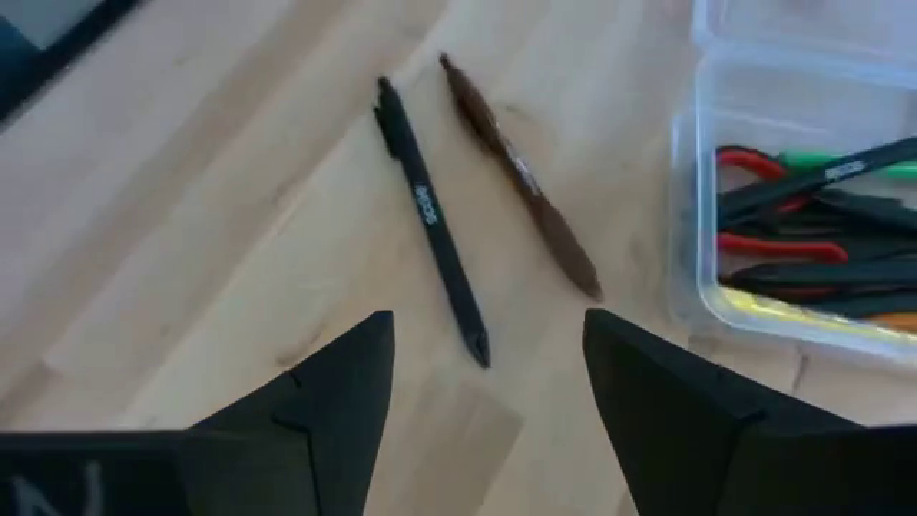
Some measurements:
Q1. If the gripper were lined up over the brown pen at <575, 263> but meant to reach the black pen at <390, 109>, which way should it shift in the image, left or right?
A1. Left

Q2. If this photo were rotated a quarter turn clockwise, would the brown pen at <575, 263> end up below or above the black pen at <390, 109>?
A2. Below

